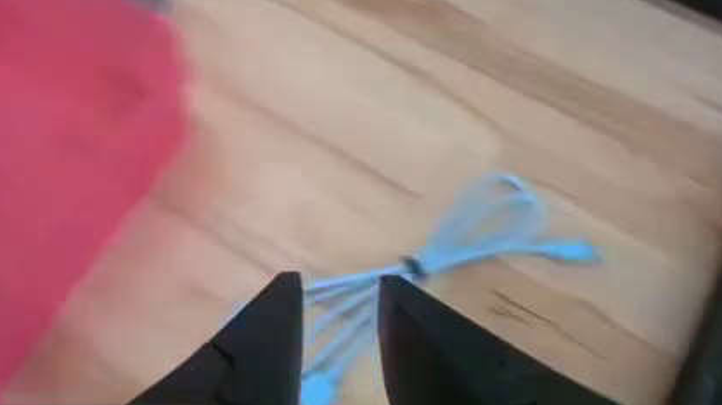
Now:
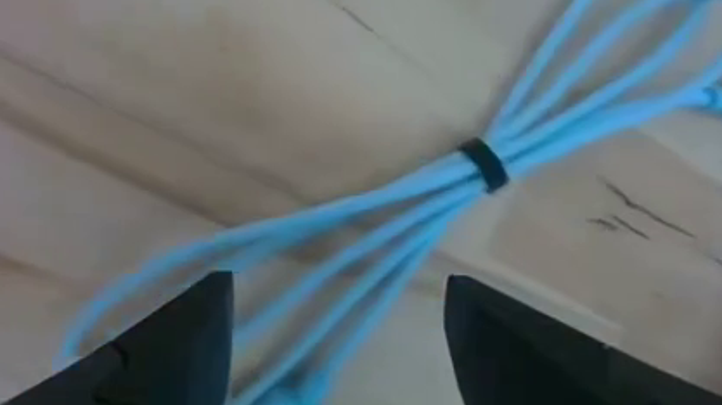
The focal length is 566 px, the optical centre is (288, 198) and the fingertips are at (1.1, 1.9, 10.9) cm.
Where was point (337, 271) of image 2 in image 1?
[340, 314]
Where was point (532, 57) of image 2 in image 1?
[436, 225]
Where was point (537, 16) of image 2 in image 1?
[439, 209]
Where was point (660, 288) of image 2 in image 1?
[545, 356]
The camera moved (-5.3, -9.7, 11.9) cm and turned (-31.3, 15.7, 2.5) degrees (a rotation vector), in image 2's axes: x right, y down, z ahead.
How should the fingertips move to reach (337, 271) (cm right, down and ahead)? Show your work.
Same point in image 1: (340, 314)
Lens distortion: small
Without the rotation = (340, 314) rotated by (31.3, -15.7, -2.5) degrees = (176, -6)
Disparity in y = -6 - 271 = -277 px
Pixels from centre = -6 - 198 = -204 px
Depth = (focal length * move down - pixels from centre * move ahead) / disparity = (566 * (-9.7) - (-204) * 11.9) / (-277) = (-5490.2 - (-2427.6)) / (-277) = -3062.6 / (-277) = 11.1 cm
Right of the camera = (x - centre x) * depth / focal length = (337 - 288) * 11.1 / 566 = 1.0 cm
Down from the camera = (y - centre y) * depth / focal length = (271 - 198) * 11.1 / 566 = 1.4 cm
Offset = (right, down, depth) - fingertips = (1.0, 1.4, 11.1) - (1.1, 1.9, 10.9) = (-0.1, -0.5, 0.2) cm
Would the fingertips close on that exact spot? yes
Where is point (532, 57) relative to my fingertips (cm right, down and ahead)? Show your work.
Same point in image 1: (436, 225)
Lens distortion: small
Without the rotation = (436, 225) rotated by (31.3, -15.7, -2.5) degrees = (276, -111)
Disparity in x = 276 - 532 = -256 px
Pixels from centre = 276 - 288 = -12 px
Depth = (focal length * move right - pixels from centre * move ahead) / disparity = (566 * (-5.3) - (-12) * 11.9) / (-256) = (-2999.8 - (-142.8)) / (-256) = -2857 / (-256) = 11.2 cm
Right of the camera = (x - centre x) * depth / focal length = (532 - 288) * 11.2 / 566 = 4.8 cm
Down from the camera = (y - centre y) * depth / focal length = (57 - 198) * 11.2 / 566 = -2.8 cm
Offset = (right, down, depth) - fingertips = (4.8, -2.8, 11.2) - (1.1, 1.9, 10.9) = (3.7, -4.7, 0.3) cm
Would the fingertips close on that exact spot? no
